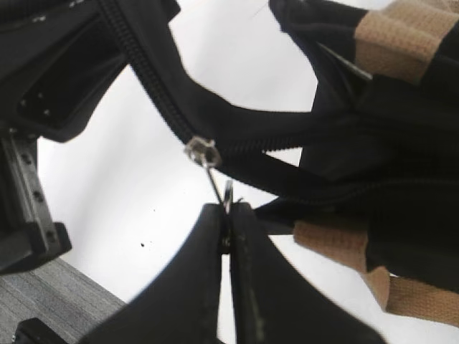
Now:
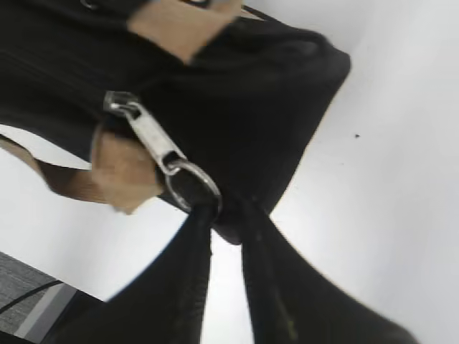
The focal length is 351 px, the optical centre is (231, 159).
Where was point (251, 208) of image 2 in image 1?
on the gripper
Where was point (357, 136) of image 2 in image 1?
out of view
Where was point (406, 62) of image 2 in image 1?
out of view
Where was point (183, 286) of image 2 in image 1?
on the gripper
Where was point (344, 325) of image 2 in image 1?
on the gripper
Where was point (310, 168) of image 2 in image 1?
out of view
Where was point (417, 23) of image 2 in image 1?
out of view
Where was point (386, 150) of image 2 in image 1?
out of view
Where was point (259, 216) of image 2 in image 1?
on the gripper
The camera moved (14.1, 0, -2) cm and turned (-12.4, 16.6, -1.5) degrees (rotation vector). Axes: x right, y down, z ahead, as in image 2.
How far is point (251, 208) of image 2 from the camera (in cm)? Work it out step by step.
In image 1: it moves with the camera, so can't triangulate
Depth by eye ≈ 11.1 cm
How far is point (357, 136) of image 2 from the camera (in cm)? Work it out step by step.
In image 1: out of view, so can't triangulate
Depth by eye ≈ 27.4 cm
